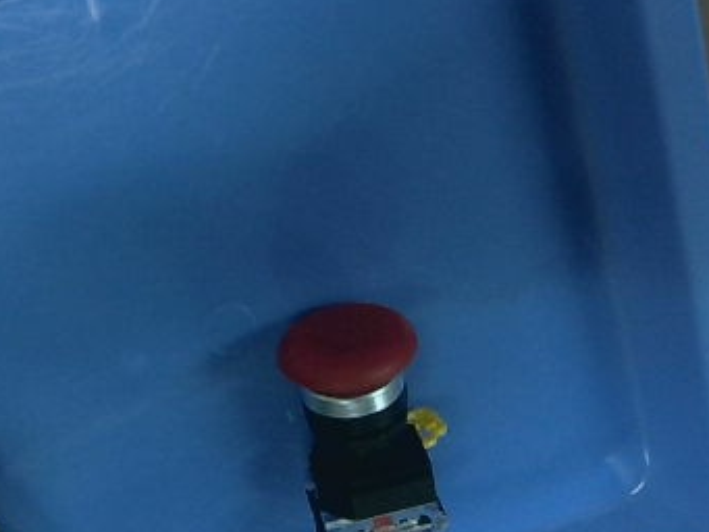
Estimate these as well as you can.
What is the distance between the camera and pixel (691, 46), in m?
Roughly 0.238 meters.

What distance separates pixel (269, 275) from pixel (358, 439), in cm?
Roughly 5.2 centimeters.

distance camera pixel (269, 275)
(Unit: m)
Roughly 0.273 meters.

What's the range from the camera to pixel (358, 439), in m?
Roughly 0.263 meters.

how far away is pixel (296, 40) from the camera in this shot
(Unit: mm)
Roughly 249 millimeters.

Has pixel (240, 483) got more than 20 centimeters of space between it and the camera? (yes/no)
Yes.

